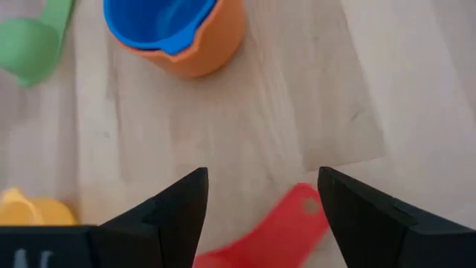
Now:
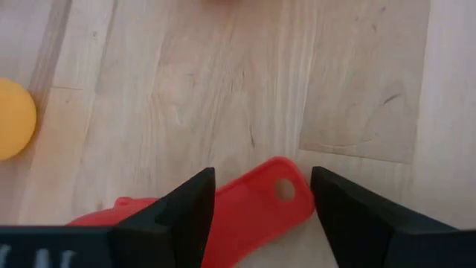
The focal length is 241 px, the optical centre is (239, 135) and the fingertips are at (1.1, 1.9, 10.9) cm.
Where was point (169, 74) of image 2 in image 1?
[183, 148]
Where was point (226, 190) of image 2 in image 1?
[266, 220]
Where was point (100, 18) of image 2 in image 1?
[108, 122]
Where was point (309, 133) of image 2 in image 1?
[310, 157]
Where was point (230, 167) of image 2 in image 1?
[260, 201]
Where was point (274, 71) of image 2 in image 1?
[266, 121]
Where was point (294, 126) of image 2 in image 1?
[296, 155]
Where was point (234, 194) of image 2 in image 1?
[274, 221]
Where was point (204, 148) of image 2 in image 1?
[234, 193]
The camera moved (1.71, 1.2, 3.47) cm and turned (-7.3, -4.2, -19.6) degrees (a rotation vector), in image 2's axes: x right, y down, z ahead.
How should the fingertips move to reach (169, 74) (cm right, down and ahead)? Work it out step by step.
In image 1: (183, 148)
Lens distortion: small
Without the rotation = (183, 148) rotated by (7.3, 4.2, 19.6) degrees = (205, 101)
Shift in x = 205 − 169 = 36 px
Pixels from centre = 205 − 239 = -34 px
Depth = (focal length × move right − pixels from centre × move ahead) / shift = (241 × 1.71 − (-34) × 3.47) / 36 = (412.11 − (-117.98)) / 36 = 530.09 / 36 = 14.7 cm
Right of the camera = (x − centre x) × depth / focal length = (169 − 239) × 14.7 / 241 = -4.3 cm
Down from the camera = (y − centre y) × depth / focal length = (74 − 135) × 14.7 / 241 = -3.7 cm
Offset = (right, down, depth) − fingertips = (-4.3, -3.7, 14.7) − (1.1, 1.9, 10.9) = (-5.4, -5.6, 3.8) cm
Between the fingers? no
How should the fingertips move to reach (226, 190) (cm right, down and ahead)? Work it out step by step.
In image 1: (266, 220)
Lens distortion: small
Without the rotation = (266, 220) rotated by (7.3, 4.2, 19.6) degrees = (258, 195)
Shift in x = 258 − 226 = 32 px
Pixels from centre = 258 − 239 = 19 px
Depth = (focal length × move right − pixels from centre × move ahead) / shift = (241 × 1.71 − 19 × 3.47) / 32 = (412.11 − 65.93) / 32 = 346.18 / 32 = 10.8 cm
Right of the camera = (x − centre x) × depth / focal length = (226 − 239) × 10.8 / 241 = -0.6 cm
Down from the camera = (y − centre y) × depth / focal length = (190 − 135) × 10.8 / 241 = 2.5 cm
Offset = (right, down, depth) − fingertips = (-0.6, 2.5, 10.8) − (1.1, 1.9, 10.9) = (-1.7, 0.6, -0.1) cm
Between the fingers? yes
